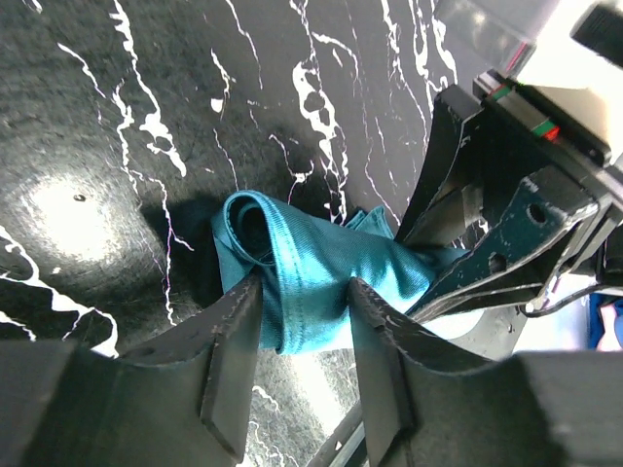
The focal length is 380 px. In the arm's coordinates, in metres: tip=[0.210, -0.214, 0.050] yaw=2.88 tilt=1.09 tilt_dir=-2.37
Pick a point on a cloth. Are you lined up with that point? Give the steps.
Cloth: pixel (308, 257)
Spot straight below the gripper: (308, 286)
Offset right in the image ≈ -0.005 m
Offset up in the image ≈ 0.012 m
Image right, in the arm's axes = (cos(yaw), sin(yaw)) = (cos(2.88), sin(2.88)) = (-0.966, 0.259)
Image up, in the arm's axes = (-sin(yaw), cos(yaw)) = (-0.259, -0.966)
Move = offset right · image right + offset up · image up = -0.005 · (-0.966, 0.259) + 0.012 · (-0.259, -0.966) = (0.002, -0.013) m
Goal = tip + move = (0.210, -0.214) + (0.002, -0.013) = (0.212, -0.227) m
Length of the move = √(0.002² + (-0.013)²) = 0.013 m
Lined up (within 0.02 m)? 0.013 < 0.02, so yes
